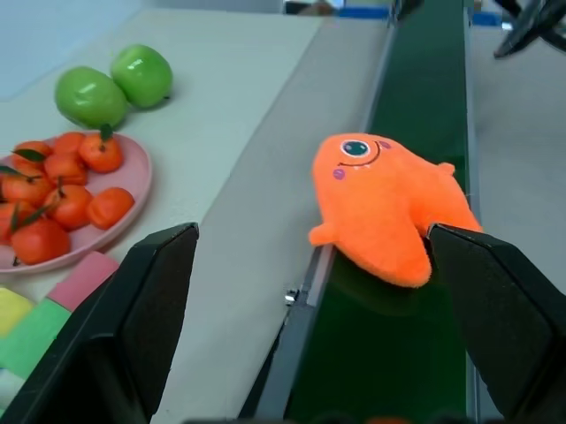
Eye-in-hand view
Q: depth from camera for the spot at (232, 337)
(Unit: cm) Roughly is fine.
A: It's about 26 cm away.
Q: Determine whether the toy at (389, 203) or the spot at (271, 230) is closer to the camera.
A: The toy at (389, 203) is nearer.
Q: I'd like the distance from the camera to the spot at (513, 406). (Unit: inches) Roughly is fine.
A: 3 in, roughly.
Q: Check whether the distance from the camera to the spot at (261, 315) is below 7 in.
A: No.
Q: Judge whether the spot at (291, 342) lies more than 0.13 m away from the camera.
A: Yes.
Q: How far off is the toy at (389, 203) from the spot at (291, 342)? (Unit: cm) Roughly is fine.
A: They're about 9 cm apart.
